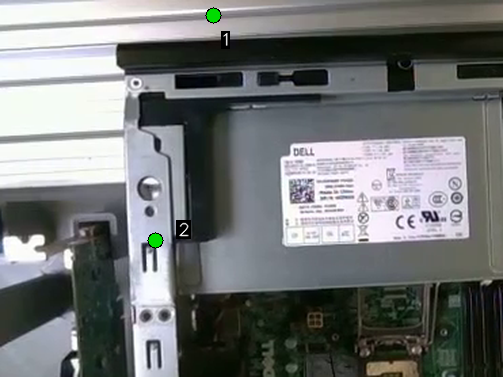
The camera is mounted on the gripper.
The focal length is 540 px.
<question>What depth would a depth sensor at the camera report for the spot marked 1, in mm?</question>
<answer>383</answer>
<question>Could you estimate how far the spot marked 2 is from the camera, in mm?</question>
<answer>210</answer>
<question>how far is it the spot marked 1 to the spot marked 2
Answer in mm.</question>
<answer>223</answer>
